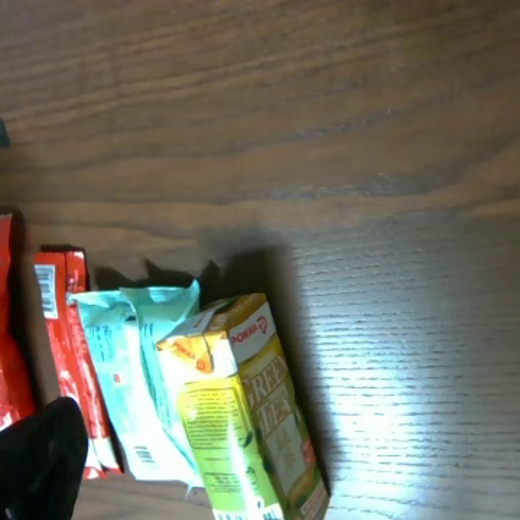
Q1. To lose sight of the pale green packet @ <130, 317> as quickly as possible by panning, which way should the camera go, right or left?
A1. right

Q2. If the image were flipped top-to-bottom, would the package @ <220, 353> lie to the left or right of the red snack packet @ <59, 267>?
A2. right

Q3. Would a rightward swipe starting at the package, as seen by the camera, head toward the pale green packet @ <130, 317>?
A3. no

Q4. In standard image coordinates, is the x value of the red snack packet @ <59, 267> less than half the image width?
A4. yes

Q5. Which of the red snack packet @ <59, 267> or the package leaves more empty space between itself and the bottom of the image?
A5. the red snack packet

